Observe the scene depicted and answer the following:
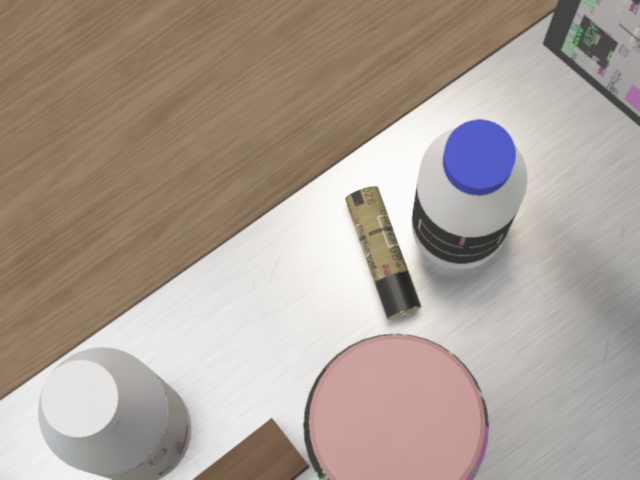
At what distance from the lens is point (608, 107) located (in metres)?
0.758

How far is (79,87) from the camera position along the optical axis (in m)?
1.606

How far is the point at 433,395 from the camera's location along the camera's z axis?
0.632 meters

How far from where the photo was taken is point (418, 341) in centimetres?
63.7

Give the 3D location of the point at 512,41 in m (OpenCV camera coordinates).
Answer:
(0.100, -0.103, 0.767)

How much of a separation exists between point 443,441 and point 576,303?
0.472ft

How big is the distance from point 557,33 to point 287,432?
9.67 inches

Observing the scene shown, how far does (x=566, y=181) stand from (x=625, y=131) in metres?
0.040

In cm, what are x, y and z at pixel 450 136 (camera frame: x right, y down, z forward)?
(5.5, -4.3, 62.0)

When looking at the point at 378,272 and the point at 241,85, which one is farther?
the point at 241,85

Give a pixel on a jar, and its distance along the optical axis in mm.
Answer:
(395, 413), 631 mm

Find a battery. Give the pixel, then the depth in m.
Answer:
(382, 252), 0.727 m

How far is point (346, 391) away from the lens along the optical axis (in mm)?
634

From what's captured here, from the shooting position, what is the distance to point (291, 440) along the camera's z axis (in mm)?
728

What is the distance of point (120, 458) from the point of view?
61.3 centimetres

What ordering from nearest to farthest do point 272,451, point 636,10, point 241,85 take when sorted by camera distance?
point 636,10 < point 272,451 < point 241,85

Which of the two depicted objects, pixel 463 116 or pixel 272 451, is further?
pixel 463 116

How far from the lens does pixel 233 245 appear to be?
29.47 inches

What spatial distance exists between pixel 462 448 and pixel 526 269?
14.3 cm
